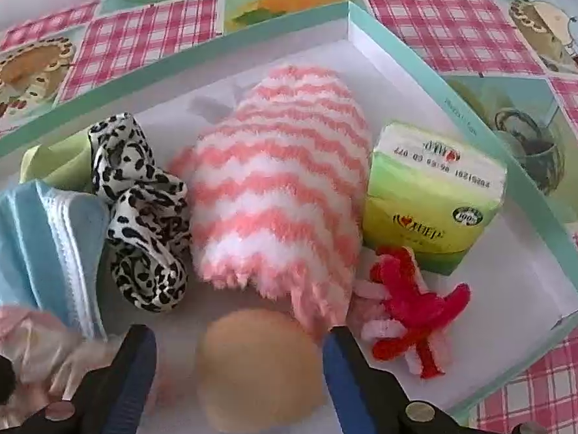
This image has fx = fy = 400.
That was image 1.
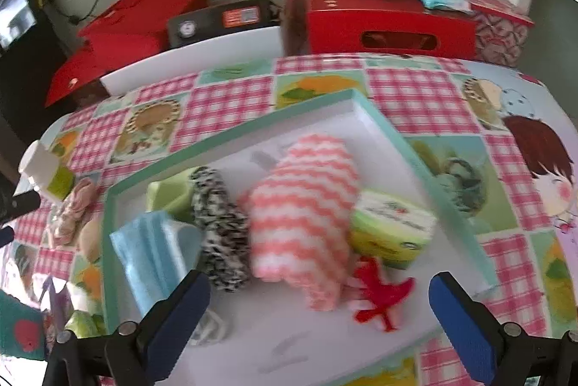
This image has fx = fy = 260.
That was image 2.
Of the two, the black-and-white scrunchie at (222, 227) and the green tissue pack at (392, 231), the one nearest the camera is the green tissue pack.
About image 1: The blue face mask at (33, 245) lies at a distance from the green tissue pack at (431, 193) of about 15.5cm.
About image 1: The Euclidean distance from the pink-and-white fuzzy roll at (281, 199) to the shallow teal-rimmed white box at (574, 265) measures 13.7cm.
